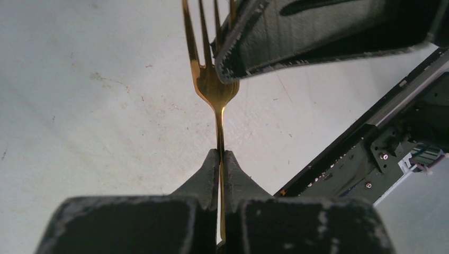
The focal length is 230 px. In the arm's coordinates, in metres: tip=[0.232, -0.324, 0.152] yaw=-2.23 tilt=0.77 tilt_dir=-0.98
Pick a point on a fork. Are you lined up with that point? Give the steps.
Fork: pixel (217, 92)
Where the gripper would land if lowered vertically: (191, 124)
Offset right in the picture: about -0.008 m, after correcting for the viewing angle (in raw pixels, the point is right of the landing spot)
Offset up in the picture: about 0.040 m
Picture right, in the arm's axes = (cos(yaw), sin(yaw)) = (cos(-2.23), sin(-2.23)) = (-0.612, -0.790)
Picture up, in the arm's axes = (-sin(yaw), cos(yaw)) = (0.790, -0.612)
Move = offset right * picture right + offset up * picture up = -0.008 * (-0.612, -0.790) + 0.040 * (0.790, -0.612) = (0.036, -0.018) m
Target = tip + move = (0.232, -0.324) + (0.036, -0.018) = (0.268, -0.342) m
Length of the move = sqrt(0.036^2 + (-0.018)^2) = 0.040 m
Lined up (within 0.02 m)? 0.040 >= 0.02, so no
